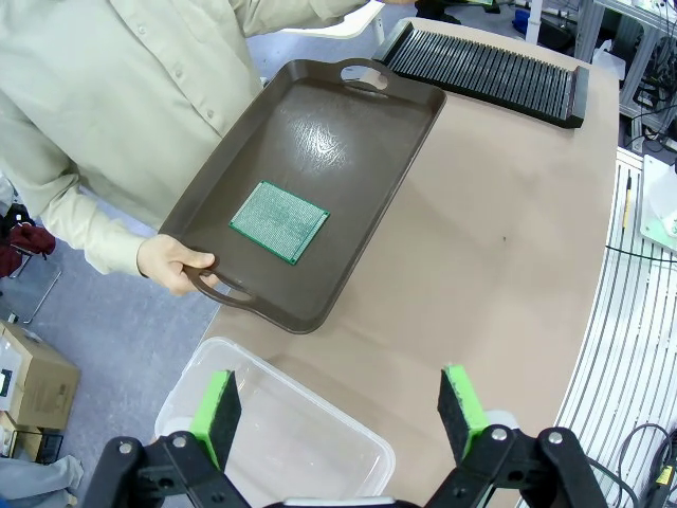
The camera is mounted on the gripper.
sensor-to-spot at (621, 305) distance: 0.636m.
the spot at (454, 332) depth: 0.567m.
camera depth of the spot at (611, 119): 0.648m.
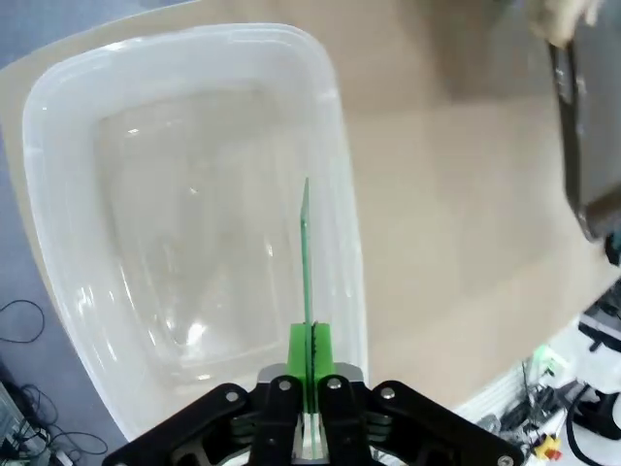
sensor-to-spot at (335, 104) distance: 0.221m.
the spot at (406, 206) depth: 0.371m.
camera depth of the spot at (236, 352): 0.344m.
